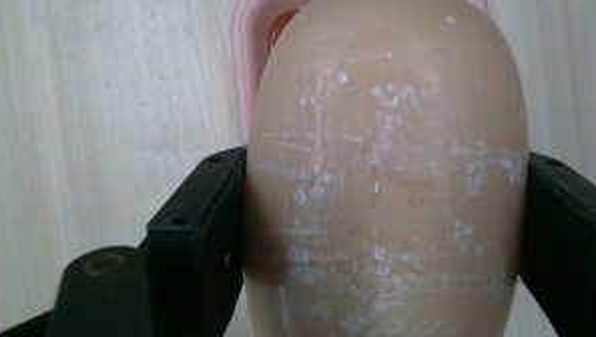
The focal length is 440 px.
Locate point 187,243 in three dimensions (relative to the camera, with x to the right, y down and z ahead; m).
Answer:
(-0.016, 0.011, 0.067)

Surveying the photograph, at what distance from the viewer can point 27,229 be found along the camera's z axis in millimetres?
190

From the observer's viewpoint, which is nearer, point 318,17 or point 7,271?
point 318,17

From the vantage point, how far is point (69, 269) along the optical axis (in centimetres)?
6.7

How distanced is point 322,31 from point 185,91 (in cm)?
11.4

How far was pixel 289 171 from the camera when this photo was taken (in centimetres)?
7.6

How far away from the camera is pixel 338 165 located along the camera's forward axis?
0.07 metres

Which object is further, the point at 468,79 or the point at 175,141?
the point at 175,141

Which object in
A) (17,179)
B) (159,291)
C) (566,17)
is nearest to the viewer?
(159,291)

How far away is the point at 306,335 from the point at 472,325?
29 millimetres

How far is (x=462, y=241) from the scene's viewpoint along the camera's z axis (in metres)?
0.07

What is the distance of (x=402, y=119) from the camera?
0.07 metres

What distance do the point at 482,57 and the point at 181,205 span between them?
5.7 cm

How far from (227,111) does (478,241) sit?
125 mm

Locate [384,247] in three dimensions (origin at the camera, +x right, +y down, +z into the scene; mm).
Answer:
(14, 13, 72)

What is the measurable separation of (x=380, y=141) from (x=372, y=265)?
2.1cm

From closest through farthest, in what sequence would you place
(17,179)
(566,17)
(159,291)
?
(159,291), (566,17), (17,179)

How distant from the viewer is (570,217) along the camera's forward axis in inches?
2.73

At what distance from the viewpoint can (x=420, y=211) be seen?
2.79 inches

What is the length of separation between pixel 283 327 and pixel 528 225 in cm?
5.0

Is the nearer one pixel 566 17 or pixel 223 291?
pixel 223 291

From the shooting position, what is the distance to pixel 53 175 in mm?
187

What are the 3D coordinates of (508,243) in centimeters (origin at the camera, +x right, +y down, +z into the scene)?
(3.9, 1.4, 7.8)
